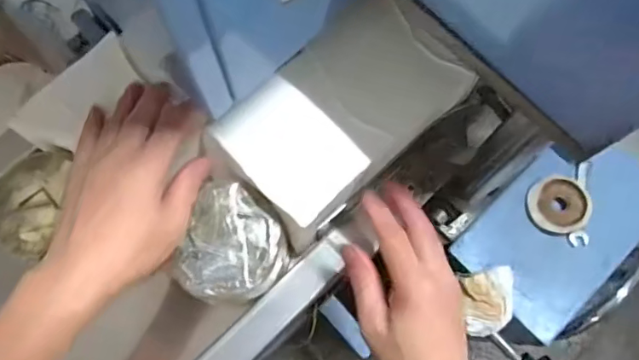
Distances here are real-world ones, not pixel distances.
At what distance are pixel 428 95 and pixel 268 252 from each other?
20.7 centimetres

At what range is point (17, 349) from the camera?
12.07 inches

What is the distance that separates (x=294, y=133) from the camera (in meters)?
0.42

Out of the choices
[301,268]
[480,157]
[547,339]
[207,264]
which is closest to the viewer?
[207,264]

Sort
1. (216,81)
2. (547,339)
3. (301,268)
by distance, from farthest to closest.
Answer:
(547,339), (301,268), (216,81)

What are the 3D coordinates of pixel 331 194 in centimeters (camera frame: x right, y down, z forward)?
(0.9, 1.2, 39.9)

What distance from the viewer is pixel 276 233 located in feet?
1.35

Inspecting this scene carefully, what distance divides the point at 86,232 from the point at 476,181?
14.14 inches

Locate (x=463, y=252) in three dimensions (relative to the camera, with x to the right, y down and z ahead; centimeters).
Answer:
(18.5, 9.3, 66.0)

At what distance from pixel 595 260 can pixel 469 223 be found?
0.17m

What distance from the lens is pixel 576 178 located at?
2.232 feet

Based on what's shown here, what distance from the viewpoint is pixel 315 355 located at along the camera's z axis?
4.405ft

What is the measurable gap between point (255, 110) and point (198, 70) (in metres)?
0.14

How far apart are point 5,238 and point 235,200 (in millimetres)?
184

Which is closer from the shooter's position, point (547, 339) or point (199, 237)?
point (199, 237)

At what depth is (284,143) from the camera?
16.35 inches

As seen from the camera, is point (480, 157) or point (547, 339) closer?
point (480, 157)

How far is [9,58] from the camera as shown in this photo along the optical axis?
0.87 m

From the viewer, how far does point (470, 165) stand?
511 mm

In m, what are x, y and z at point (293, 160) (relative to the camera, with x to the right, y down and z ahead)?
(-0.021, -0.015, 0.410)

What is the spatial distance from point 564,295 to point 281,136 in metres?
0.44

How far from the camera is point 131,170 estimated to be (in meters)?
0.34

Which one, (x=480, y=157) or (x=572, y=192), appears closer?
(x=480, y=157)
